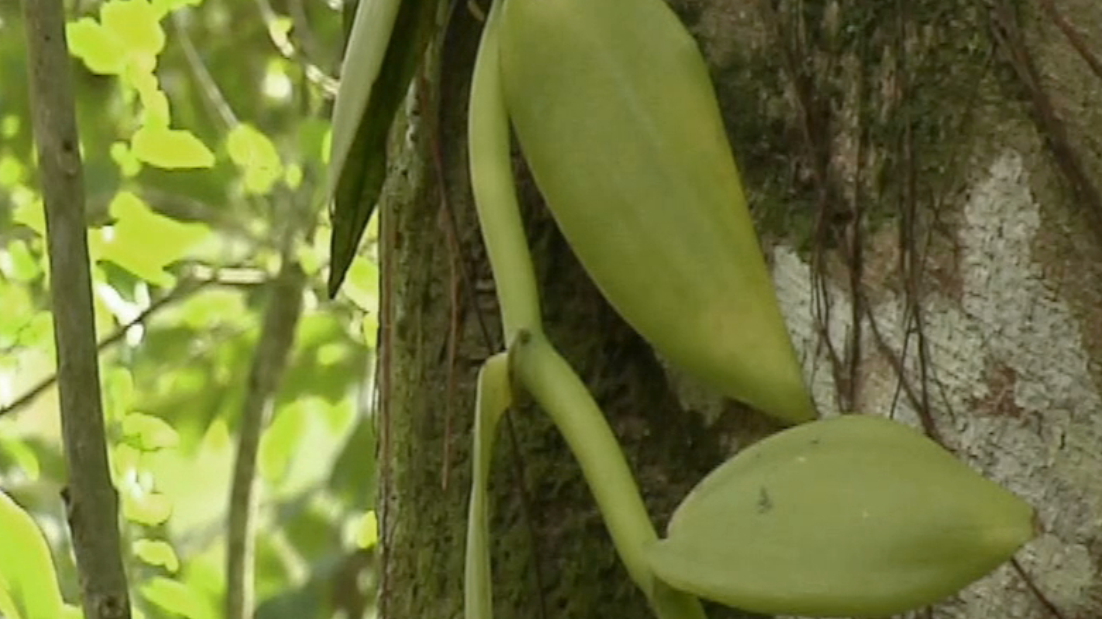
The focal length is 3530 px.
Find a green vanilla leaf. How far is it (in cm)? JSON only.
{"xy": [843, 523], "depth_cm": 102.7}
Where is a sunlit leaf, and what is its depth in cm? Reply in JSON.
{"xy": [11, 567], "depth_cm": 178.0}
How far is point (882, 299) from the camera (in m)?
1.149
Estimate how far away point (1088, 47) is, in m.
1.128
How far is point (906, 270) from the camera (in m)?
1.146
